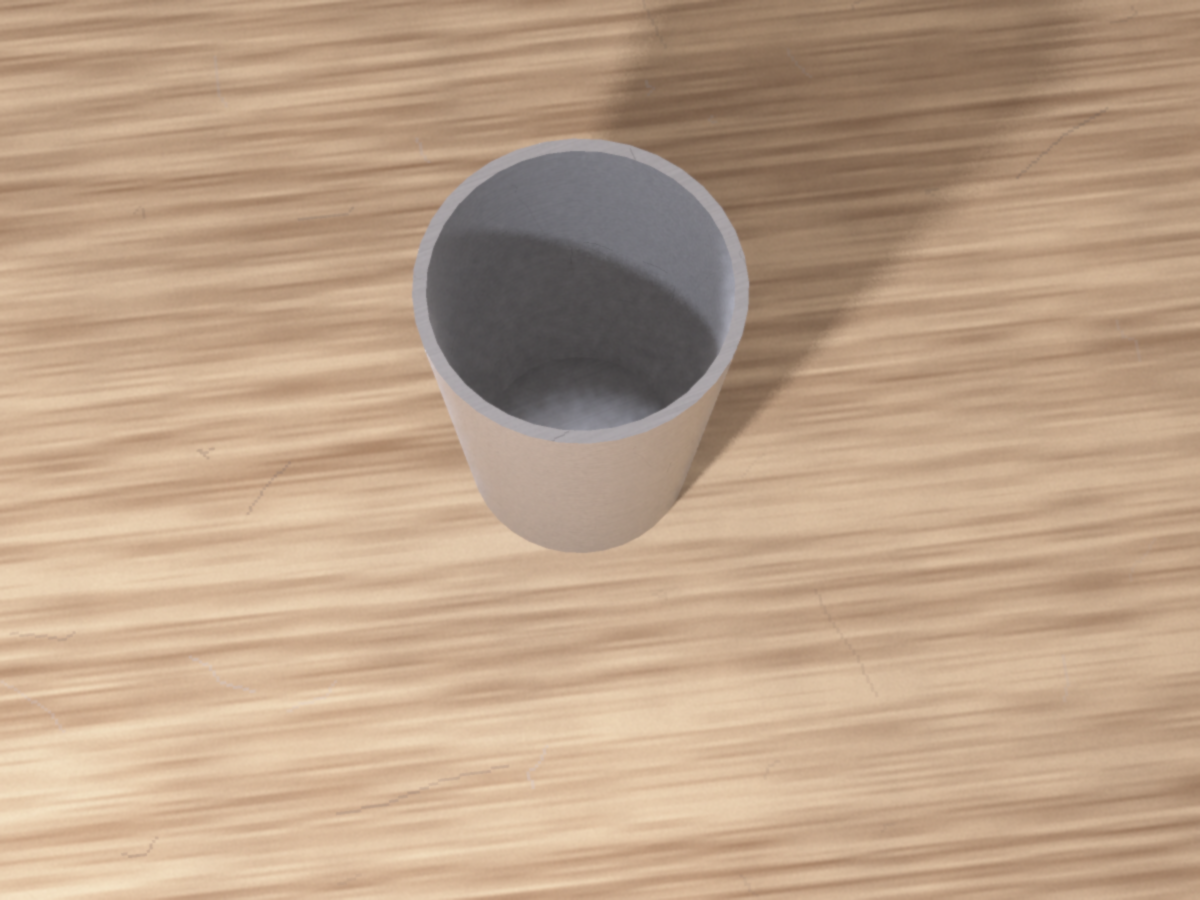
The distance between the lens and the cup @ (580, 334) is 1.087 meters.
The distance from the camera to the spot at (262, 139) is 1.122 meters.
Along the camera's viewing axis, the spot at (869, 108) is 1.126 meters out.
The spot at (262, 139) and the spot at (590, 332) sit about 0.099 meters from each other.
